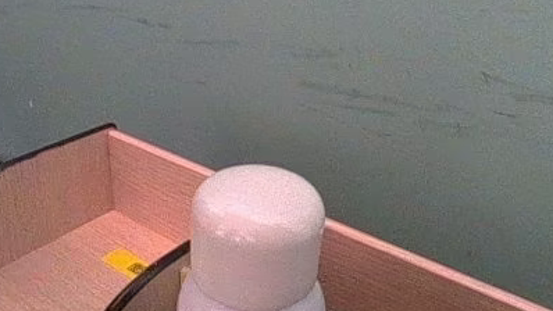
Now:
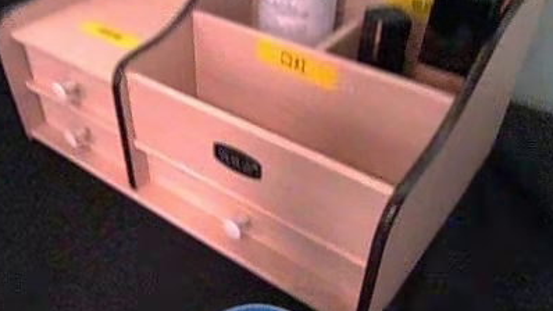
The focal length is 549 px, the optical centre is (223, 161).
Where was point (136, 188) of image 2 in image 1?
out of view
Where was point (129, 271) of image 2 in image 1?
out of view
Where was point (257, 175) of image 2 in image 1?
out of view
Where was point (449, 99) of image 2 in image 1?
out of view
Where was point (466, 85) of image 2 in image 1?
out of view
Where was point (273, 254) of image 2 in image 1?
out of view
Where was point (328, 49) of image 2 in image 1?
out of view
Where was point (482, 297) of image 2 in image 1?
out of view
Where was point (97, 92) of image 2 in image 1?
out of view
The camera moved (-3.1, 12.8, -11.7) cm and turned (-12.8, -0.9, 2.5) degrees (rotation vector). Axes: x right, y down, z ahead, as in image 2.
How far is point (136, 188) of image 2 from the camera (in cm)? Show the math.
In image 1: out of view, so can't triangulate
Depth by eye ~ 34.9 cm
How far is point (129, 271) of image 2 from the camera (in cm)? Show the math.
In image 1: out of view, so can't triangulate
Depth by eye ~ 30.9 cm
